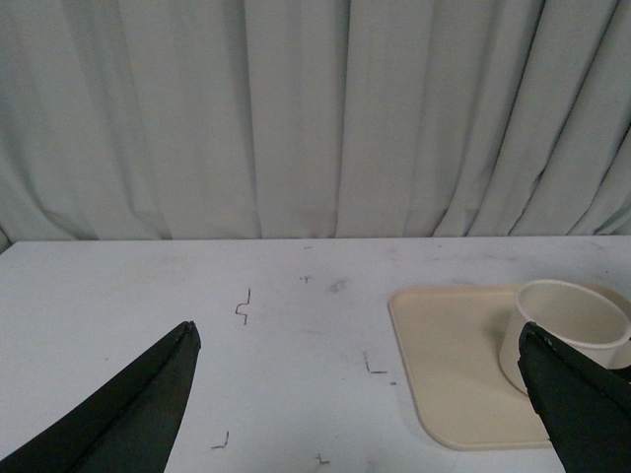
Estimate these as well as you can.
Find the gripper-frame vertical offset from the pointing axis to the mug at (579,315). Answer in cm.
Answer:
18.7 cm down
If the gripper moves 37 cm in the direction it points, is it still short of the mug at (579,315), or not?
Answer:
no
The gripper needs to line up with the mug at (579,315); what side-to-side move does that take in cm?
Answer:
25.4 cm right
